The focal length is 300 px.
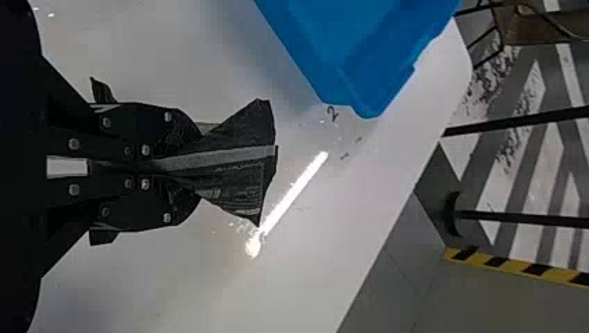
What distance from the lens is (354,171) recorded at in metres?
0.399

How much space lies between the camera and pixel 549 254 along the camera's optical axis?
10.469ft

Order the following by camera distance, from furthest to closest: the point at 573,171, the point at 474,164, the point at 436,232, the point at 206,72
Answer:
1. the point at 573,171
2. the point at 474,164
3. the point at 436,232
4. the point at 206,72

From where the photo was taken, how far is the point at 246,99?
30.9 centimetres

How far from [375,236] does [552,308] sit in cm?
156.4

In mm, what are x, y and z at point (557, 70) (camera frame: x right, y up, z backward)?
(3220, 1187, -3730)

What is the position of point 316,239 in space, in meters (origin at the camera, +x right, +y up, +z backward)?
(0.020, -0.087, -0.354)

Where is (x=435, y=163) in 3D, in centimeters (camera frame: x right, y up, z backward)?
(88.9, 1.4, -196.3)

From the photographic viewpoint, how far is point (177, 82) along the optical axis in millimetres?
268

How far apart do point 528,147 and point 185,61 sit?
3612 millimetres

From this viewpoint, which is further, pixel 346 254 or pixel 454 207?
pixel 454 207

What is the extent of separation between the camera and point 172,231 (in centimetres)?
25.9

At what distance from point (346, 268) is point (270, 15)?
1.020 feet

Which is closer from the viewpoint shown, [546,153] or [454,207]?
[454,207]

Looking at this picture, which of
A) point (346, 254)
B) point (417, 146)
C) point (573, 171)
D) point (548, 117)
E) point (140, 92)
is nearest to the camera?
point (140, 92)

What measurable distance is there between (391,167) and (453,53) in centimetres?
31.2

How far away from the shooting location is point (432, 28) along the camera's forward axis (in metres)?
0.404

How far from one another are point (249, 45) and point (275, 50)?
0.033 m

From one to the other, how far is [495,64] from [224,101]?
3137mm

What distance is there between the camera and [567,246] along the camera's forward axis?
3.590 m

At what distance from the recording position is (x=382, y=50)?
402 mm

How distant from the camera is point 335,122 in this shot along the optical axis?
1.256 ft
